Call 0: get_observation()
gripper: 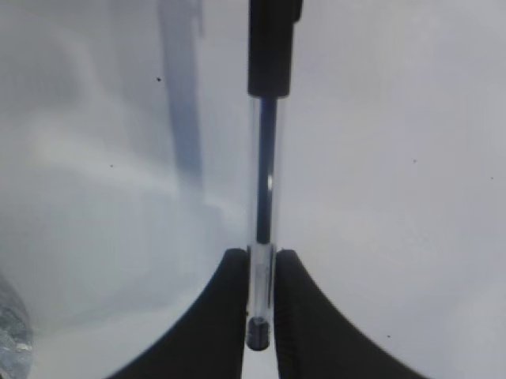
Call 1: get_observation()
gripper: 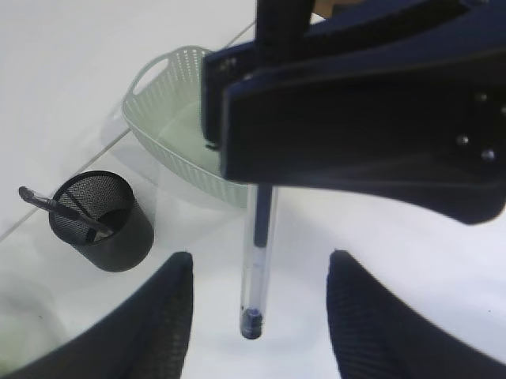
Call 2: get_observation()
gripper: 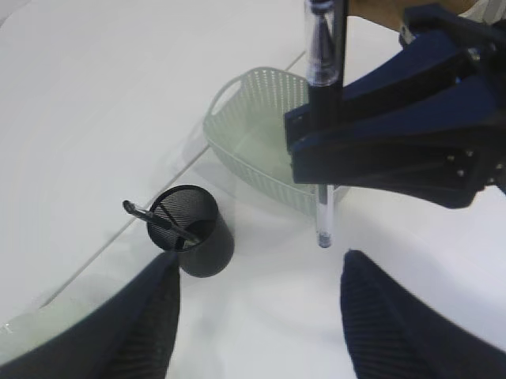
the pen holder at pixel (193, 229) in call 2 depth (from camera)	20.8 inches
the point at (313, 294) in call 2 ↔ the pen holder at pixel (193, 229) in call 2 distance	7.0 inches
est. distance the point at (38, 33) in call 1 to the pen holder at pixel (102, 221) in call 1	14.8 inches
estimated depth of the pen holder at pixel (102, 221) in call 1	19.0 inches
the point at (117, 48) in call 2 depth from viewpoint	30.0 inches
